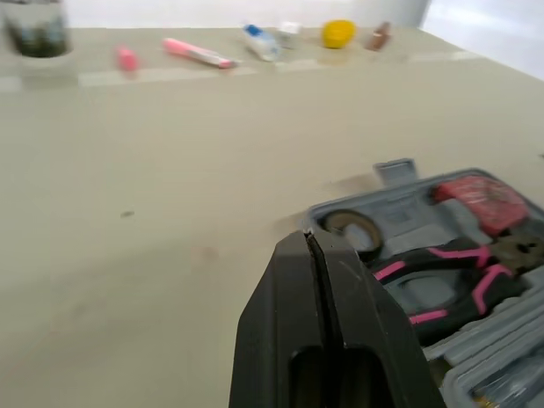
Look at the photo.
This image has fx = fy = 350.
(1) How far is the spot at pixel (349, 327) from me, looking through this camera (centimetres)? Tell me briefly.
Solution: I'd estimate 6.0cm.
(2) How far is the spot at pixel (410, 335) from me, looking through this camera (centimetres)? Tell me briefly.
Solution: I'd estimate 6.2cm.
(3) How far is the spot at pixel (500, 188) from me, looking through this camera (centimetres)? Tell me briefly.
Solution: I'd estimate 28.6cm.
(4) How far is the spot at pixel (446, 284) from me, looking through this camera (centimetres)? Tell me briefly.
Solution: I'd estimate 20.8cm.
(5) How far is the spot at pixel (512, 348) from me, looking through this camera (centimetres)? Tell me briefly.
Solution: I'd estimate 17.9cm.
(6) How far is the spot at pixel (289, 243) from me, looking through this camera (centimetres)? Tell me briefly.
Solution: I'd estimate 8.5cm.
